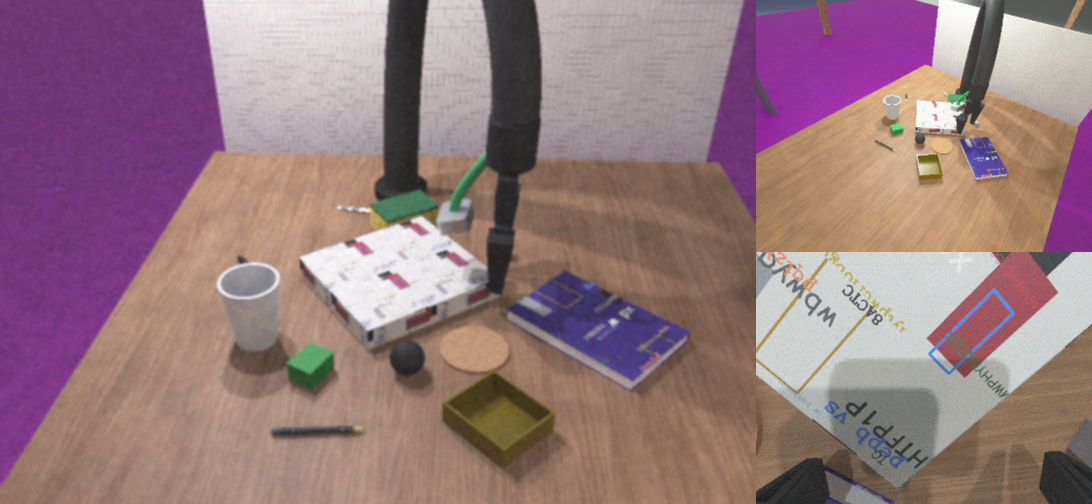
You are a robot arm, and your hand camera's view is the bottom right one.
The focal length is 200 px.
Depth to the point at <807, 442>, please. Roughly is fine. Answer in a sentence.
=> Along the camera's viewing axis, the point at <807, 442> is 111 millimeters out.
Less than 61 millimeters from the camera: is that where the point at <1022, 457> is?
=> no
is the camera less than 150 millimeters away from the point at <1081, 395>
=> yes
